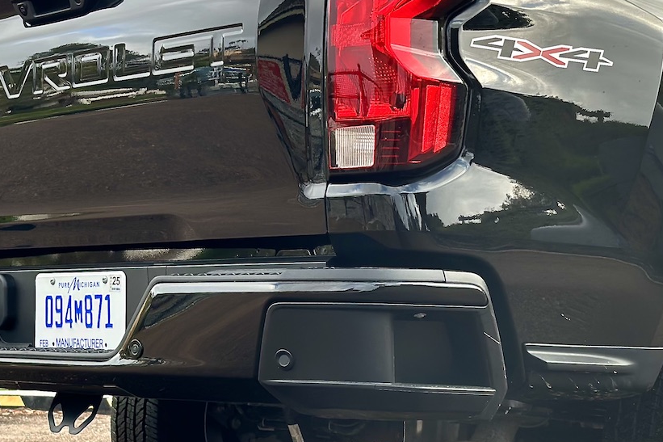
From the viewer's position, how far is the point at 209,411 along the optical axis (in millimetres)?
3818

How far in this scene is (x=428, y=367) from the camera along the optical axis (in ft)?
7.90

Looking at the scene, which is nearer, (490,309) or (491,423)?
(490,309)

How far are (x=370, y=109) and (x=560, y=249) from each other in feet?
1.58

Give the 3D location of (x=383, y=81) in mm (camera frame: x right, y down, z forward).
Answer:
(98, -265, 2431)

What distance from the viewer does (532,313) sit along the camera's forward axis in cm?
252

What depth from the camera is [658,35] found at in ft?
8.92

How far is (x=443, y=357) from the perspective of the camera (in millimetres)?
2410

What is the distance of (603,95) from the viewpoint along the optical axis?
2.62m

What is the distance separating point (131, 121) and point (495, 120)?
32.2 inches

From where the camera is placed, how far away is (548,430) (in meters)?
3.12

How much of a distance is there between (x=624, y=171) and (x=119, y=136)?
109 centimetres

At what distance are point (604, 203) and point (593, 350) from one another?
30 cm

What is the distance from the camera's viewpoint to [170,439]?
12.8 feet

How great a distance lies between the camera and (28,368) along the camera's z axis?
2897mm

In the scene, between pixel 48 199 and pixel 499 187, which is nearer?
pixel 499 187

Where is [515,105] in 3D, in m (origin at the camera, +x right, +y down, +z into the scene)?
(0.36, -0.23, 2.51)

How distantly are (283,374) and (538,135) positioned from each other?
69 centimetres

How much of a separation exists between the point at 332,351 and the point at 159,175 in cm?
61

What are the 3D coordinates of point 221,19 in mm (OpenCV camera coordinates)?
(-228, -418, 2668)
